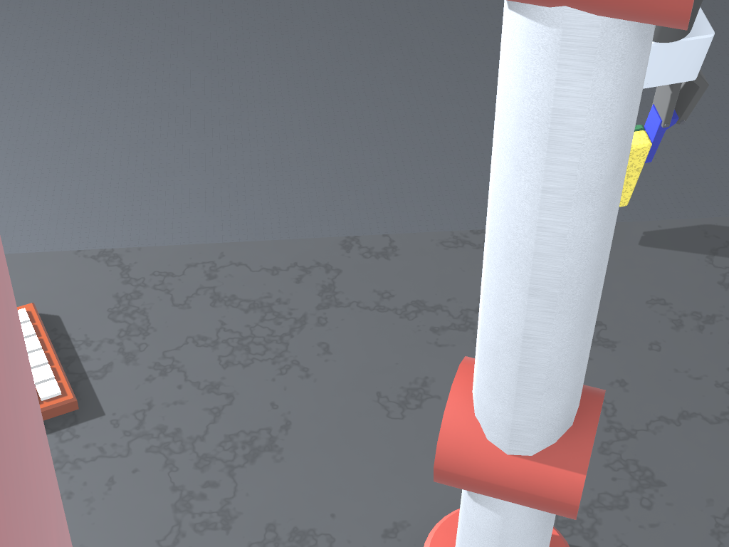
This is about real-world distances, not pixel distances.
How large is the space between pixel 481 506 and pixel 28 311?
18.51 inches

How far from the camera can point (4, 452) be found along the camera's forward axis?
0.41 metres

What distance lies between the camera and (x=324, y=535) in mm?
818

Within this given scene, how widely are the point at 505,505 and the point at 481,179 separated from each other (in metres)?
1.89

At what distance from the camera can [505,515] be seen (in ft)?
2.25

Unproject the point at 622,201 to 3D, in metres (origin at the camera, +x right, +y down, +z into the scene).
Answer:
(0.243, -0.068, 1.068)

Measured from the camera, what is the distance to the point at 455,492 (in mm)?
850

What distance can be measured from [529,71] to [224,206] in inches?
78.92

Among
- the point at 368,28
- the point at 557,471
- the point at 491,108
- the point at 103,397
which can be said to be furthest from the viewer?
the point at 368,28

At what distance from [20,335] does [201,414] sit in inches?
16.02

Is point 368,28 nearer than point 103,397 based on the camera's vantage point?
No

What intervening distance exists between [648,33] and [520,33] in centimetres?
5.0

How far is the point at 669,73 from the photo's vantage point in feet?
2.96

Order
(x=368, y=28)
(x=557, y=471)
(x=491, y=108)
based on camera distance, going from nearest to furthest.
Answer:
(x=557, y=471) → (x=491, y=108) → (x=368, y=28)

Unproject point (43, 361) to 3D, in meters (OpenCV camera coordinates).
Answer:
(-0.262, 0.072, 0.923)

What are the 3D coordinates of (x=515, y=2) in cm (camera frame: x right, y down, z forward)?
(5.9, -10.6, 44.3)

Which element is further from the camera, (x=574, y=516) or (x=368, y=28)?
(x=368, y=28)

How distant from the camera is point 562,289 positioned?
0.54 m

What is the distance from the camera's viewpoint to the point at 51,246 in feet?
7.57

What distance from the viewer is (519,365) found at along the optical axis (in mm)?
585

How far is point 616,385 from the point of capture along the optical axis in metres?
0.94

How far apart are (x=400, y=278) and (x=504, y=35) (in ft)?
1.91

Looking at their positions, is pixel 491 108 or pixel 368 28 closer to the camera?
pixel 491 108
